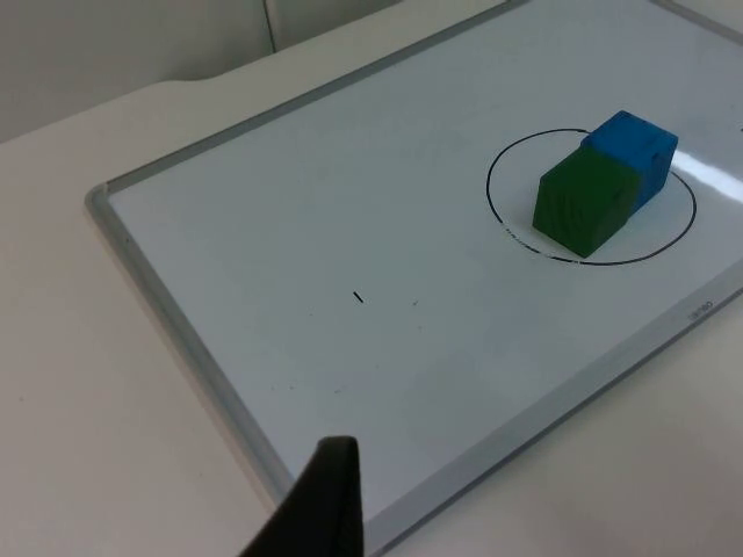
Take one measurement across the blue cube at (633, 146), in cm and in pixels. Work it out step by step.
True size ≈ 6.3 cm
Opposite edges: (612, 118), (662, 185)
Apparent size = √((662 - 612)² + (185 - 118)²) = 84 px
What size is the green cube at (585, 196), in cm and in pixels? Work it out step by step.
True size ≈ 6.8 cm
Opposite edges: (557, 242), (610, 157)
Apparent size = √((610 - 557)² + (242 - 157)²) = 100 px
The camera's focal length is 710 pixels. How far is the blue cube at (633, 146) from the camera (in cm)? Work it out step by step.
Depth = focal length · true size / apparent size = 710 · 6.3 / 84 = 53.2 cm
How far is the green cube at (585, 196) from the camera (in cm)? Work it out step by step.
Depth = focal length · true size / apparent size = 710 · 6.8 / 100 = 48.3 cm
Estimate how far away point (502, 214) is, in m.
0.55
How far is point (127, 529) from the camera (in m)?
0.40
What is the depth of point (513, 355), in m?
0.46
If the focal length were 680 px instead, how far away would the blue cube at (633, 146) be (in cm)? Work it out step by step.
Depth = focal length · true size / apparent size = 680 · 6.3 / 84 = 51.0 cm
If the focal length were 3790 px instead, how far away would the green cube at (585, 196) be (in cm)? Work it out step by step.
Depth = focal length · true size / apparent size = 3790 · 6.8 / 100 = 257.7 cm
